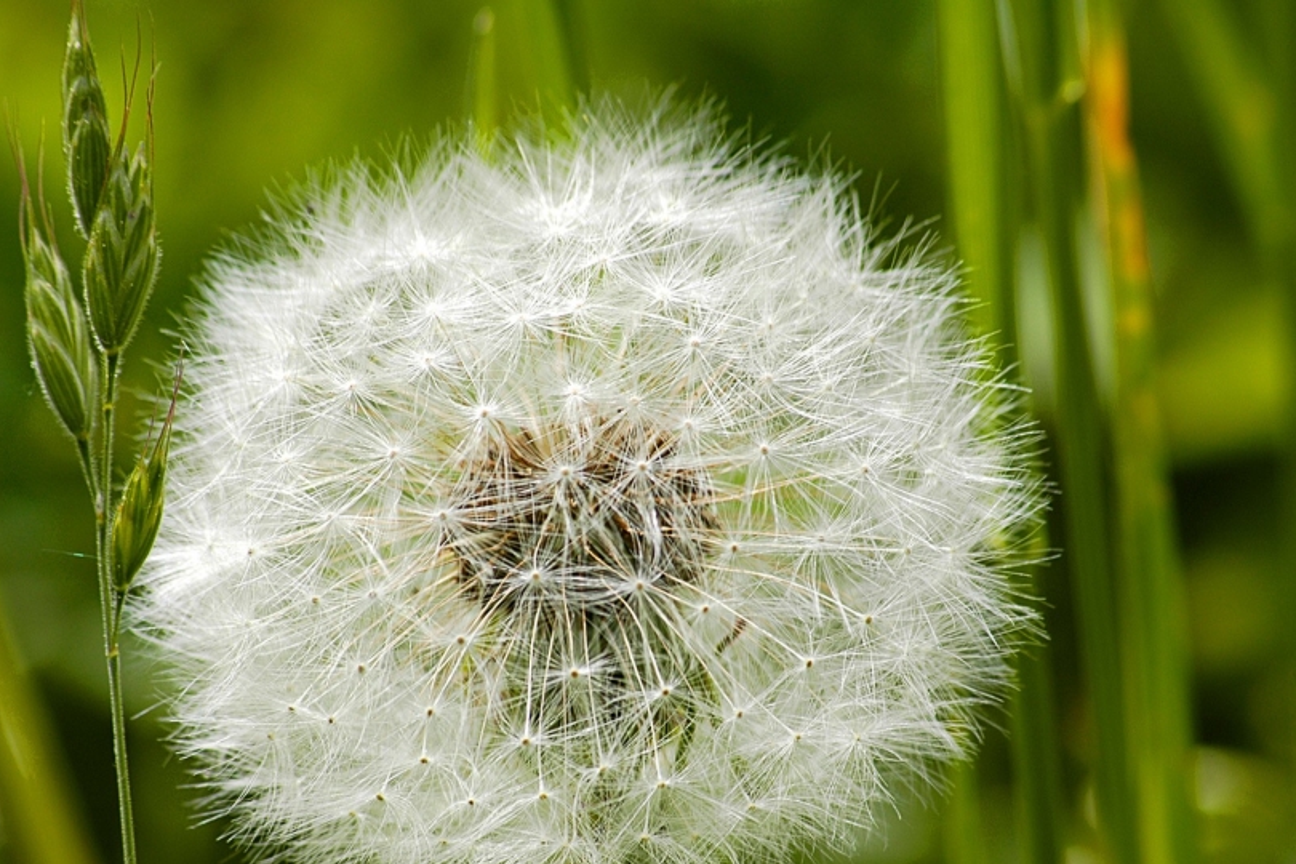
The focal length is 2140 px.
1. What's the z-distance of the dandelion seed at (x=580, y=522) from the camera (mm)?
~109 mm
